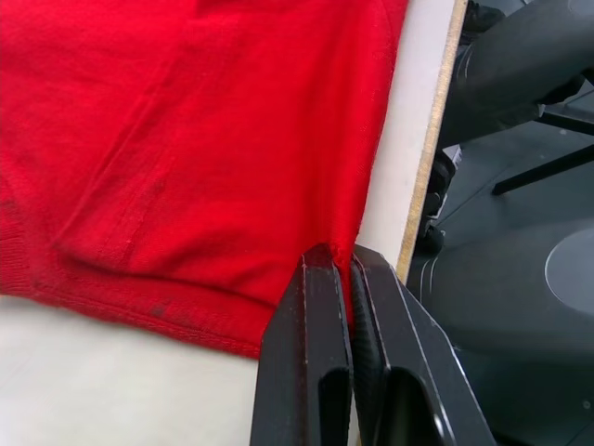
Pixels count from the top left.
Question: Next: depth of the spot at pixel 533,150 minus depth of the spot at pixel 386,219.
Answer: about 77.3cm

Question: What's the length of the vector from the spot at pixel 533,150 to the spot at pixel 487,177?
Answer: about 13.5cm

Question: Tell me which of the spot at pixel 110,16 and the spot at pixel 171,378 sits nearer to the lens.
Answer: the spot at pixel 171,378

